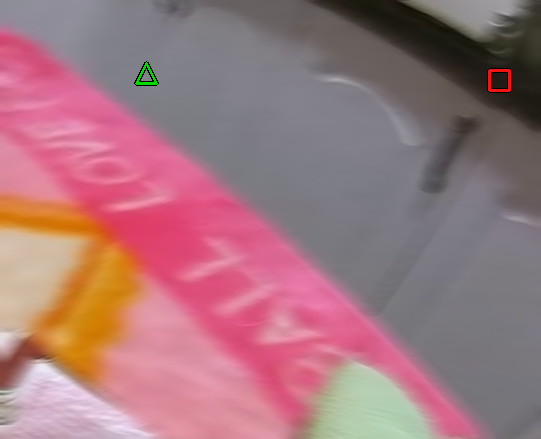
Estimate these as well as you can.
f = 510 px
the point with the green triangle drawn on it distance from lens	1.25 metres
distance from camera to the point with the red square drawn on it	0.64 metres
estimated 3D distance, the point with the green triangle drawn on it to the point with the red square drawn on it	0.89 metres
